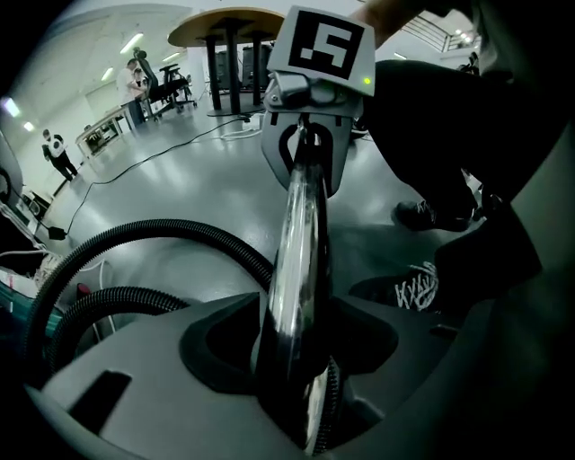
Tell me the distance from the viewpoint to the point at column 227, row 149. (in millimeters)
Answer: 505 mm
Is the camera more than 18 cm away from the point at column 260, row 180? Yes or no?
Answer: yes
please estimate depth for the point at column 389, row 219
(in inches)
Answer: 14 in
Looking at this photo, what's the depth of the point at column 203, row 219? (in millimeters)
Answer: 314 mm
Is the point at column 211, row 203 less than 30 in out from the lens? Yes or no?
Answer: yes
